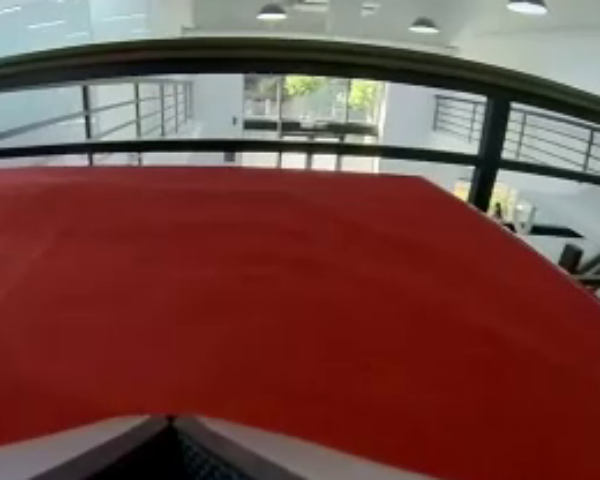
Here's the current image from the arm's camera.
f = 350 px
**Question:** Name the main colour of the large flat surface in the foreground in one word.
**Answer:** Red

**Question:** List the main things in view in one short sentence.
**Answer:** A flat red surface, dark metal railings, hanging ceiling lamps and large windows are in view.

**Question:** How far is the cloth seen at <215, 287> from me, looking through this camera?
**Answer:** 29.9 centimeters

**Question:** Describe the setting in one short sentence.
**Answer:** It is a bright indoor space with white walls, dark railings and large windows.

